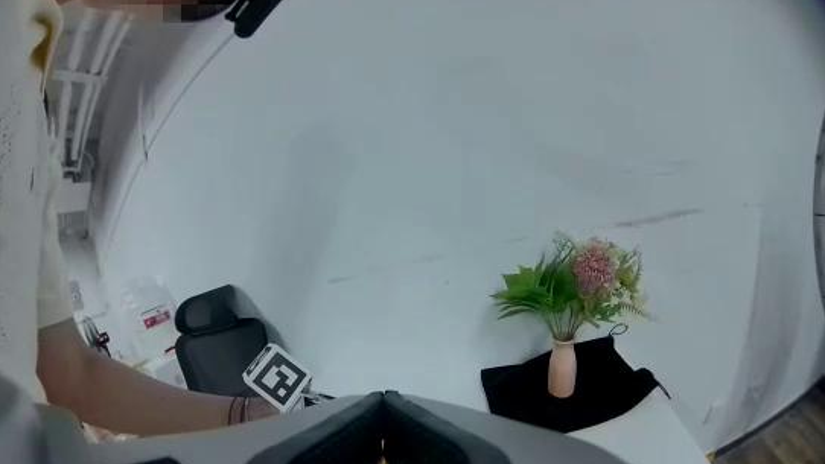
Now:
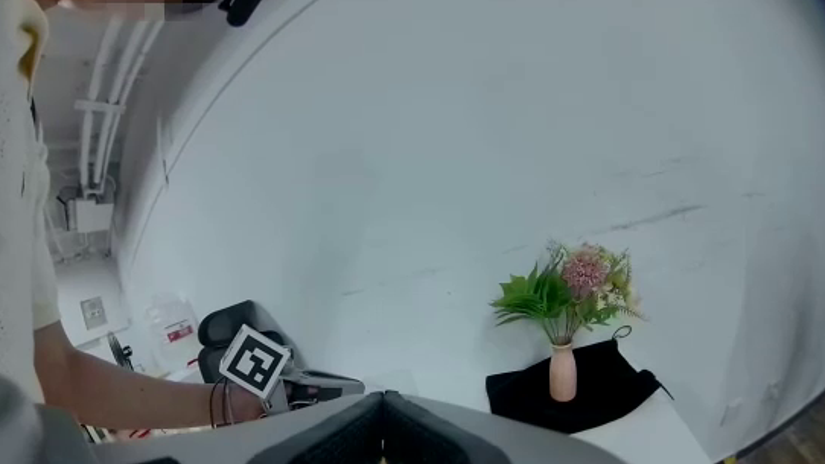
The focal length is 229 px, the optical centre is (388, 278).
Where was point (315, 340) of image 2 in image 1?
[296, 326]
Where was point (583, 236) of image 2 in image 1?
[592, 230]
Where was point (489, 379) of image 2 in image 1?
[484, 373]
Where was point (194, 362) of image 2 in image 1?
[171, 350]
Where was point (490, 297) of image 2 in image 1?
[492, 289]
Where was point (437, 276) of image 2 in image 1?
[434, 264]
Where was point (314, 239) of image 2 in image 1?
[300, 220]
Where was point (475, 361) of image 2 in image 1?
[469, 354]
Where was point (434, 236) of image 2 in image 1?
[433, 221]
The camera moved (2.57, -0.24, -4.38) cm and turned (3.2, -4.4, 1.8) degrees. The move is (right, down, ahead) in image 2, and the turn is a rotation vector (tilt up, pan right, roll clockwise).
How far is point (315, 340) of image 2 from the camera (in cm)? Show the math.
Match in image 1: (296, 326)
Lens distortion: small
With the camera's turn undone = (296, 326) rotated by (-3.2, 4.4, -1.8) degrees = (316, 341)
Shift in x = 316 - 315 = 1 px, too small to triangulate
Depth by eye: about 78.9 cm
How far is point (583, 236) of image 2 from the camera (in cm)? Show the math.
Match in image 1: (592, 230)
Lens distortion: too large to triangulate
Depth by eye: about 41.3 cm
